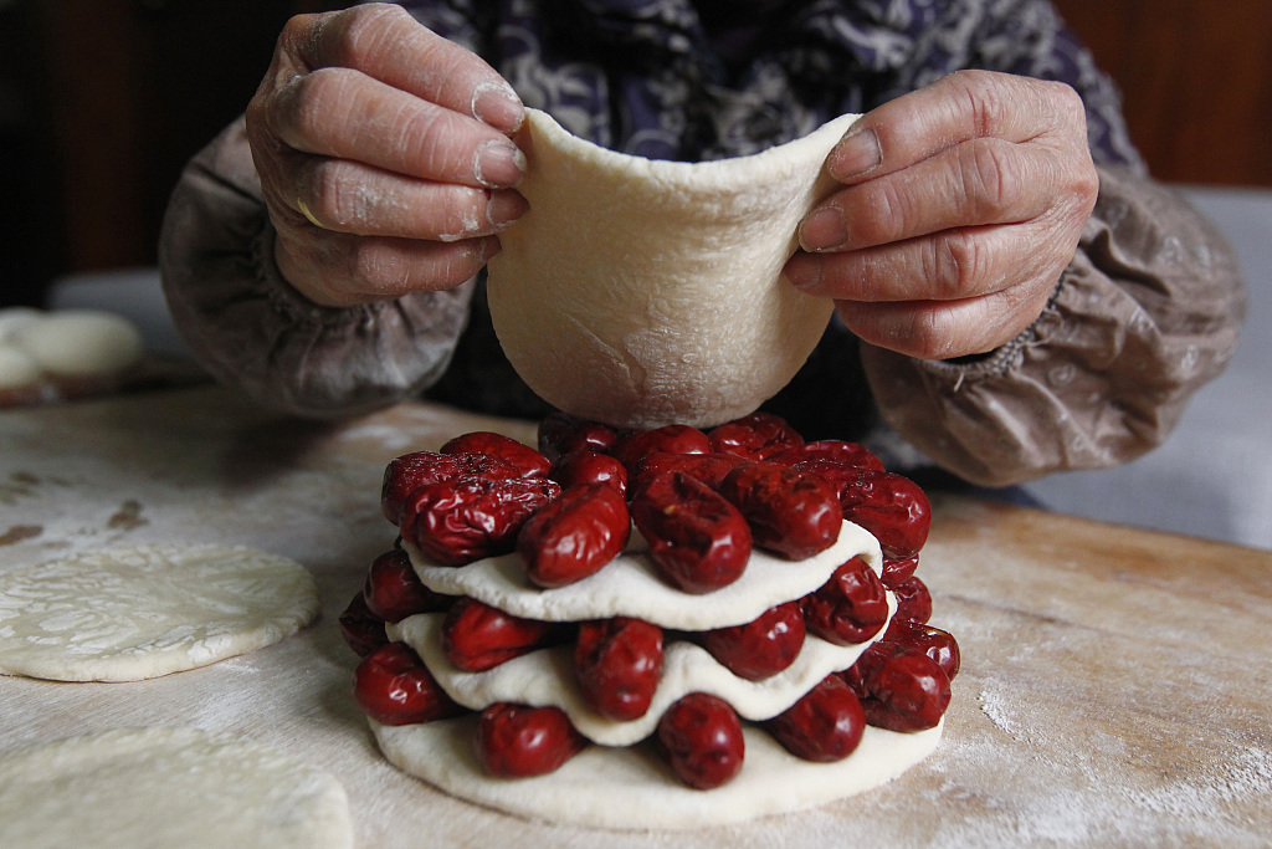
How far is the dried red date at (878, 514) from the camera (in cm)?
42.8
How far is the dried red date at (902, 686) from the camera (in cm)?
41.2
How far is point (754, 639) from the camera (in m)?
0.390
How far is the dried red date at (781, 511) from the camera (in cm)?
39.5
